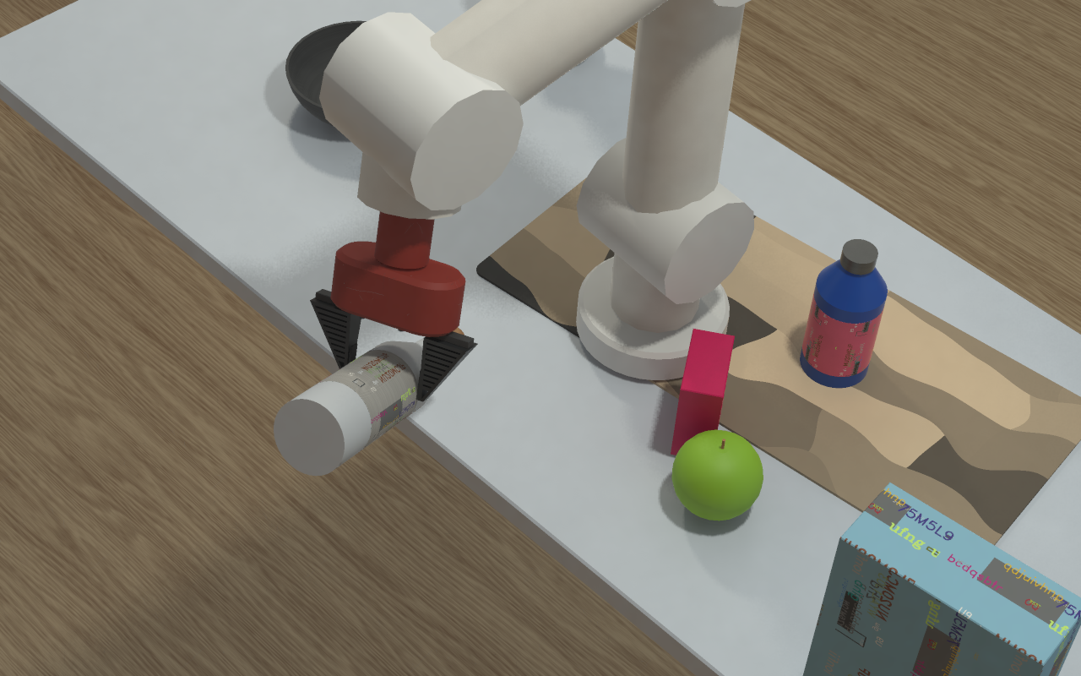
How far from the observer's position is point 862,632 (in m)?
1.313

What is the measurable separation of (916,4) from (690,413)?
206.7 cm

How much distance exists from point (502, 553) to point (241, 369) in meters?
0.500

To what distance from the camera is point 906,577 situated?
1249 mm

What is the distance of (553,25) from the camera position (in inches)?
52.78

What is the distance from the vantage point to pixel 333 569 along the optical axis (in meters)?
2.497

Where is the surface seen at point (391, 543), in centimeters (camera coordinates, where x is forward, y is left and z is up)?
(253.0, 20.1, -27.7)

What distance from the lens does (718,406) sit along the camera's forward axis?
1539mm

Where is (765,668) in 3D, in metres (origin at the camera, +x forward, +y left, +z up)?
(1.454, -0.174, -0.256)

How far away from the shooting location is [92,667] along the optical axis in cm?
237.4

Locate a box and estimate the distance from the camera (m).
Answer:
[702,385], 1.537 m

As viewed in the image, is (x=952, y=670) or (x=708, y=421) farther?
(x=708, y=421)

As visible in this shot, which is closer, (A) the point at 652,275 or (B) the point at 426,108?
(B) the point at 426,108

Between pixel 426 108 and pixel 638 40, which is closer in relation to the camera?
pixel 426 108

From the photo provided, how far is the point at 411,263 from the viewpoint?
141.0 cm

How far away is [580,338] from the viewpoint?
167.5 centimetres

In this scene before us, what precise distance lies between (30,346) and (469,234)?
46.83 inches

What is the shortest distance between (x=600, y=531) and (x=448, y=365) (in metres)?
0.212
